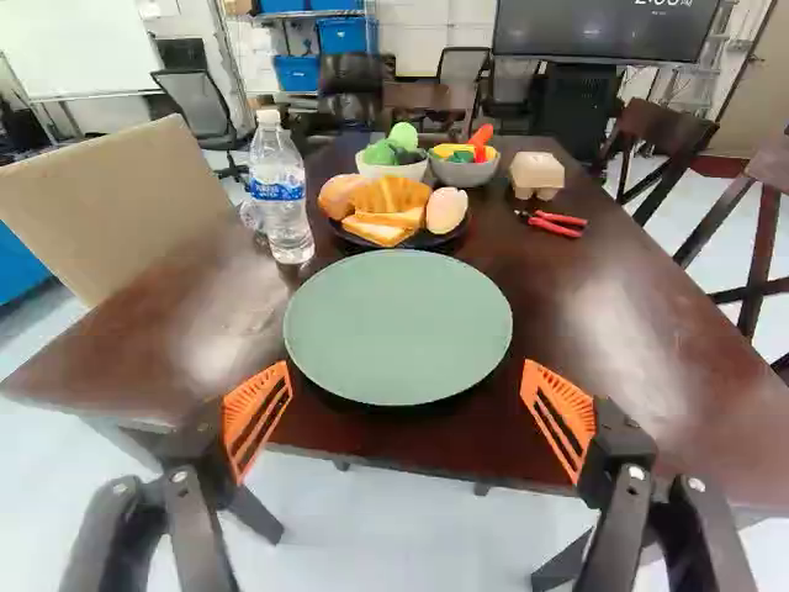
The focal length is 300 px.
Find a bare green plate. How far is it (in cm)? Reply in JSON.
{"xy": [398, 327], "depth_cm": 33.4}
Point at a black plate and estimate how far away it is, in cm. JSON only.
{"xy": [425, 241], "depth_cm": 48.6}
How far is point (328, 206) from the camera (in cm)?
50.6
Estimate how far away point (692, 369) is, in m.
0.290
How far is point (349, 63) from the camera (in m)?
2.383
